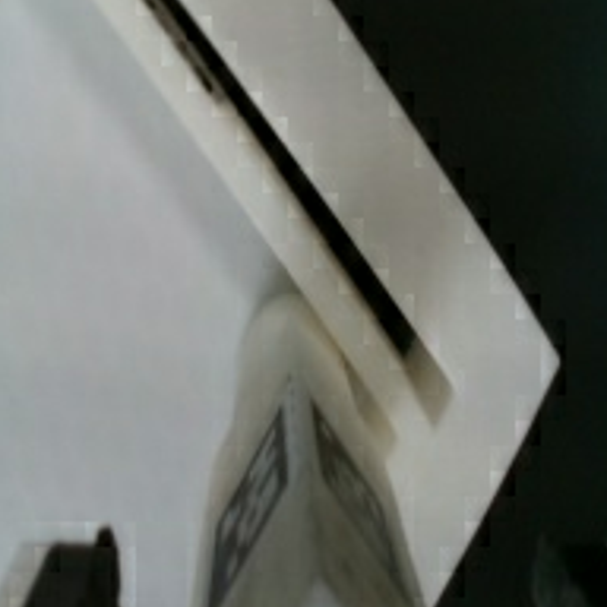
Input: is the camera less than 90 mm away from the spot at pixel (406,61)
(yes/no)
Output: No.
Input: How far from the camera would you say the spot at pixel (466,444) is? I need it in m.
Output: That's 0.132 m.
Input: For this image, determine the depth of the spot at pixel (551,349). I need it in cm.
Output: It's about 13.1 cm away.
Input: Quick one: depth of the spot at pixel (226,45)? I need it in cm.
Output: Depth: 11.5 cm.
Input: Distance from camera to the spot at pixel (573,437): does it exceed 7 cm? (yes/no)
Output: Yes.
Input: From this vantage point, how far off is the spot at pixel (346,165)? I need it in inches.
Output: That's 4.7 in.
